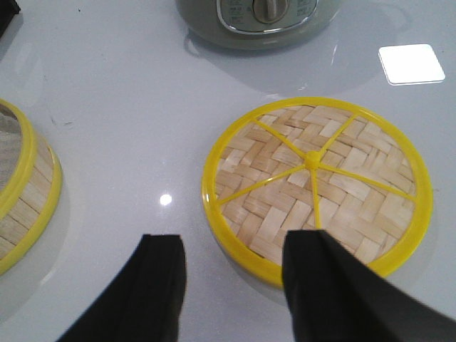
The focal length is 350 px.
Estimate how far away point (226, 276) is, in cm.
32.1
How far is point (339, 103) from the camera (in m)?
0.400
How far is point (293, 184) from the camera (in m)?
0.327
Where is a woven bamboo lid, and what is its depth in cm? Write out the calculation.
Pixel: (304, 163)
Opposite edges: (203, 200), (428, 177)
Size in the image = √((428 - 203)² + (200 - 177)²) = 226 px
Physical size ≈ 21.7 cm
Distance = focal length × physical size / size in the image = 350 × 21.7 / 226 = 33.6 cm
